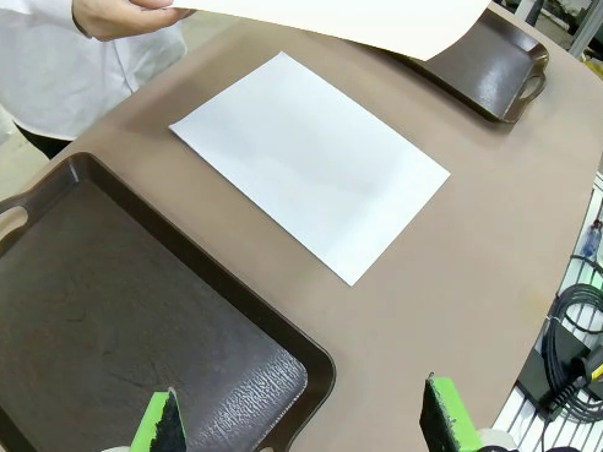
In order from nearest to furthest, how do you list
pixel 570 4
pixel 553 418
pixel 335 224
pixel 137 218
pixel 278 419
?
pixel 278 419 < pixel 137 218 < pixel 335 224 < pixel 553 418 < pixel 570 4

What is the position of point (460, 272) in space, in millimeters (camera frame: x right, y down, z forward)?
(185, 52, 492)

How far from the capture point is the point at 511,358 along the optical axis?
0.451 meters

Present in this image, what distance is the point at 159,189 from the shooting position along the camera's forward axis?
49.1 centimetres

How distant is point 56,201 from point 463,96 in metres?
0.557

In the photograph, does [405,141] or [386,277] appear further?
[405,141]

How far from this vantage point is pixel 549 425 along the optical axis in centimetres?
54.7

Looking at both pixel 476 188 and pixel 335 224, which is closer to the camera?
pixel 335 224

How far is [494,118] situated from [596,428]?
521 mm

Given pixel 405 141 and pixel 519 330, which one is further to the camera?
pixel 405 141

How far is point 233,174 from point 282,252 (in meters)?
0.113

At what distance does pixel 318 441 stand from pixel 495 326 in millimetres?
239

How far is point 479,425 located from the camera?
41.1 centimetres

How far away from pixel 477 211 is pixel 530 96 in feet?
0.803

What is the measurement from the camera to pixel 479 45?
69.4cm

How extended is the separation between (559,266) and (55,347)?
0.607 meters

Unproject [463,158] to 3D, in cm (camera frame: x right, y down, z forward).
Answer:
(22.0, -9.3, 57.1)

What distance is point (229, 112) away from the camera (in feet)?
1.820

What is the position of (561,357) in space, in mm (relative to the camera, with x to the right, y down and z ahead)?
(416, 199, 597)

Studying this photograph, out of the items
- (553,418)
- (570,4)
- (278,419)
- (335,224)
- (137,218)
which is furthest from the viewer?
(570,4)

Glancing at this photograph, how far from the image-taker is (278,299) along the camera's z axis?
0.450m

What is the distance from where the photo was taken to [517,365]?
447 millimetres

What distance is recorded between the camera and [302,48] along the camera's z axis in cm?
63.0
